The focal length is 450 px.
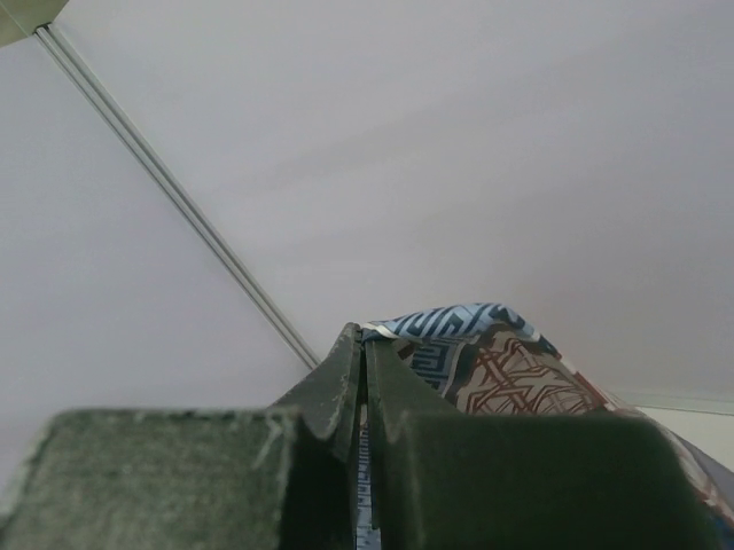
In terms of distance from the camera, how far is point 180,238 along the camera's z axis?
941 mm

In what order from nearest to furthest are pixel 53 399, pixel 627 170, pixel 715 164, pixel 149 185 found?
1. pixel 715 164
2. pixel 627 170
3. pixel 53 399
4. pixel 149 185

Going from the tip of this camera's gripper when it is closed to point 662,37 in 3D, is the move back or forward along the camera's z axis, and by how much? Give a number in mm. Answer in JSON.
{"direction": "forward", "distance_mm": 249}

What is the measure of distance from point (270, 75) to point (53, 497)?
0.671 metres

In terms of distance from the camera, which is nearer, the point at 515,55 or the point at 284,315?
the point at 515,55

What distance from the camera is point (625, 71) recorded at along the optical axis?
42.9 centimetres

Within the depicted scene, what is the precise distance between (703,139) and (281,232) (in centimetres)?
66.1

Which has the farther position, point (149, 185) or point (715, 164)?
point (149, 185)

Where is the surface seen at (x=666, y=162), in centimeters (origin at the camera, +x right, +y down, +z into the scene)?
(31.5, -12.3, 46.7)

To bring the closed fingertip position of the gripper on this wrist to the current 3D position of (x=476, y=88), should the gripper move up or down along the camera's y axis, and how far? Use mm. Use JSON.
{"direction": "up", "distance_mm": 234}

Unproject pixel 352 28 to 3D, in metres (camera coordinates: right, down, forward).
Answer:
(-0.019, -0.294, 0.521)

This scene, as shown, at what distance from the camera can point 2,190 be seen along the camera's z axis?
69.4 centimetres

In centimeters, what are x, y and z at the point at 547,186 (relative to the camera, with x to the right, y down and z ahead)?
(22.1, -11.4, 54.9)

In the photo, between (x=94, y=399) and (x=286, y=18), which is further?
(x=94, y=399)

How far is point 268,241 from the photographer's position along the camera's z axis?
35.70 inches

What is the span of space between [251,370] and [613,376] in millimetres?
760

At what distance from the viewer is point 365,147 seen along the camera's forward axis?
634 millimetres

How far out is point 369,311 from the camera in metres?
0.912

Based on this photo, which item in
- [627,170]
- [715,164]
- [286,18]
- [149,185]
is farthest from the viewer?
[149,185]

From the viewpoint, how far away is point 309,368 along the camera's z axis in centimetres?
119.8

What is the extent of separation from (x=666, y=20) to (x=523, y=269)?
0.344 m

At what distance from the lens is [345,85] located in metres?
0.579

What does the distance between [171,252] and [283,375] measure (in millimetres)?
416

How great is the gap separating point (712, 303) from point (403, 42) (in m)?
0.495

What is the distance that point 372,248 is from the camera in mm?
777

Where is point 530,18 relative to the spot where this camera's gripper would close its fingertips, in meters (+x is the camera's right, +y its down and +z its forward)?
(0.161, -0.273, 0.286)

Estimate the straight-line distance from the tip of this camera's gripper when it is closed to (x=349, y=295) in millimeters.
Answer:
758
